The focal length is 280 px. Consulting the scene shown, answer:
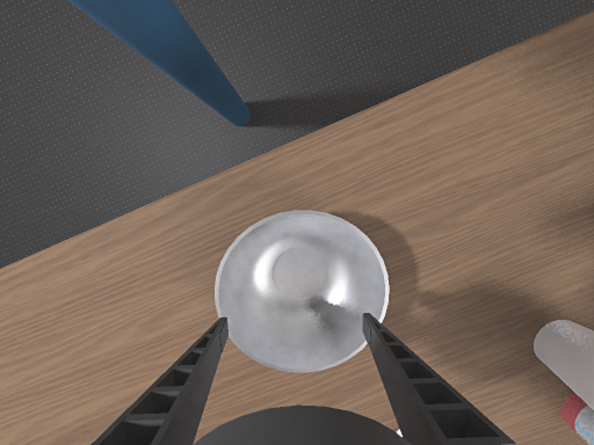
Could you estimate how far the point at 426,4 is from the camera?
3.493ft

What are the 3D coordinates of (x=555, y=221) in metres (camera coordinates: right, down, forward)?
(0.240, -0.001, 0.259)

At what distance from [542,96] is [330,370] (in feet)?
1.036

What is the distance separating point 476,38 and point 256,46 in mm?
859

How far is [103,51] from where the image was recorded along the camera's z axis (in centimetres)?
106.9

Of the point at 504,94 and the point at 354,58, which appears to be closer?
the point at 504,94

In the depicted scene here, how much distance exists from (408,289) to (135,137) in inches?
48.27

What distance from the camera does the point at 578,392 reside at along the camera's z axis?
0.781 feet

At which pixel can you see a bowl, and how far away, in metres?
(301, 290), 0.262 metres

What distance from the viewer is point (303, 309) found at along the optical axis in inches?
10.42

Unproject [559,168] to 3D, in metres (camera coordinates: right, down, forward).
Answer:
(0.236, -0.048, 0.250)

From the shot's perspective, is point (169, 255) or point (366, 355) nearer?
point (169, 255)

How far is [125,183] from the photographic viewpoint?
1.169 meters

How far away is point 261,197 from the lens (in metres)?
0.248

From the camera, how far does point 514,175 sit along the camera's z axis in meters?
0.250

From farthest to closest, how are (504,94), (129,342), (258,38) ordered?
1. (258,38)
2. (129,342)
3. (504,94)

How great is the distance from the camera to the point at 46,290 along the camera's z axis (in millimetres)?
260

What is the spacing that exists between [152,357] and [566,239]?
1.363 ft
